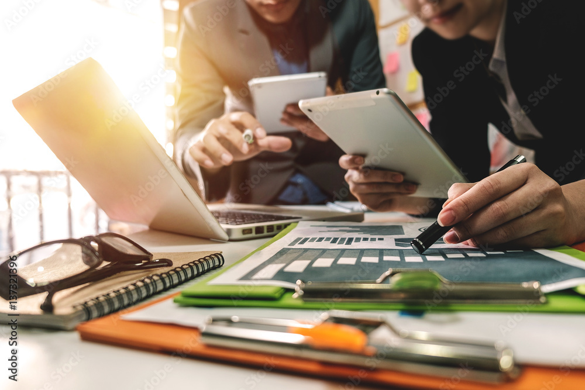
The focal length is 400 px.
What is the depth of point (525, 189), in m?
0.32
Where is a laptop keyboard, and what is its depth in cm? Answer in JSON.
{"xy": [247, 217], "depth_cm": 53.1}
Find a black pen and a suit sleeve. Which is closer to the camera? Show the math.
Black pen: pixel (441, 230), depth: about 33.0 cm
Suit sleeve: pixel (196, 97), depth: about 93.3 cm
Compare the depths: 33.0 < 93.3
Closer: black pen
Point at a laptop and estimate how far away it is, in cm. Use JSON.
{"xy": [138, 163], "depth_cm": 38.7}
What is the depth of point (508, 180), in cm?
32.2
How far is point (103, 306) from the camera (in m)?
0.24
